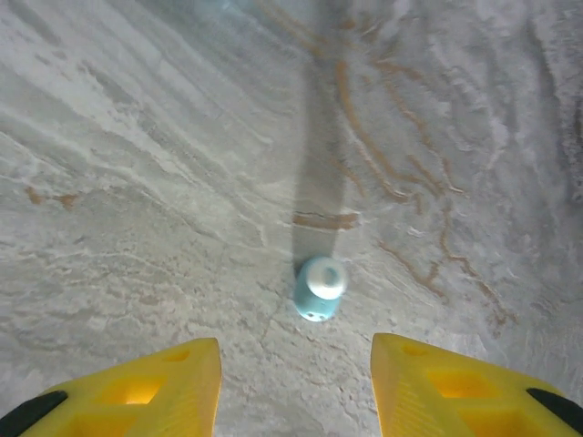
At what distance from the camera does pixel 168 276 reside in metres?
0.110

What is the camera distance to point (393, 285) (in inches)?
5.42

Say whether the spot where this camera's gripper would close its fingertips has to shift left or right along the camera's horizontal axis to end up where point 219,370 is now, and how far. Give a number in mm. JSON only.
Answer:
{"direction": "left", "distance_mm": 20}

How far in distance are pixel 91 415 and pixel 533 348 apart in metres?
0.195

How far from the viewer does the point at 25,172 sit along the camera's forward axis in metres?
0.091

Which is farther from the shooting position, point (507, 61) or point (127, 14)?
point (507, 61)

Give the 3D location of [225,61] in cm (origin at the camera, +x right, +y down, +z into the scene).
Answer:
(-1.9, -4.4, 9.8)

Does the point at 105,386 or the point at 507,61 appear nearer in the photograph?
the point at 105,386

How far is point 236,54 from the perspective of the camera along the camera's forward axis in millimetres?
98

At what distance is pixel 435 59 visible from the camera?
0.117 metres

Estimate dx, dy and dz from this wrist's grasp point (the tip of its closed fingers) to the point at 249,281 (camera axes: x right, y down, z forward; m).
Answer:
(-0.016, -0.014, 0.025)

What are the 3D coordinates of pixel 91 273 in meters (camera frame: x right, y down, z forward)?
(-0.059, 0.016, 0.103)

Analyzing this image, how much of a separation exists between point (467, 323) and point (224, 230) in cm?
11.6

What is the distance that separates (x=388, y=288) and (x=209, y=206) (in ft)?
0.247

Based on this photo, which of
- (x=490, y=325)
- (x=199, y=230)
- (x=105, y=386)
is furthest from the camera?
(x=490, y=325)

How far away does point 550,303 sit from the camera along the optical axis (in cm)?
17.0

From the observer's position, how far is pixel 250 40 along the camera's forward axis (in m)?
0.099

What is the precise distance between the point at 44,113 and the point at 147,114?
24 mm

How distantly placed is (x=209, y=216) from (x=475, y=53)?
0.105 m

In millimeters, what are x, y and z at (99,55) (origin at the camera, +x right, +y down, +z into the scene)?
(-49, -41, 89)

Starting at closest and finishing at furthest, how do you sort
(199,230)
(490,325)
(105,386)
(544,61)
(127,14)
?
(105,386) → (127,14) → (199,230) → (544,61) → (490,325)

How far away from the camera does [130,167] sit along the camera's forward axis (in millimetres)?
98

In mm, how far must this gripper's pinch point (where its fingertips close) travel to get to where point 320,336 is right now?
42

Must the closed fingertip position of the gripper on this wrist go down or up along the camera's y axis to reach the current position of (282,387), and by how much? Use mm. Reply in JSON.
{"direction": "down", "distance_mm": 29}

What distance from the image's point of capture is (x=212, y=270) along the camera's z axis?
11.4cm

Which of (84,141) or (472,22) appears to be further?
(472,22)

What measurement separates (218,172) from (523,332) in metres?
0.162
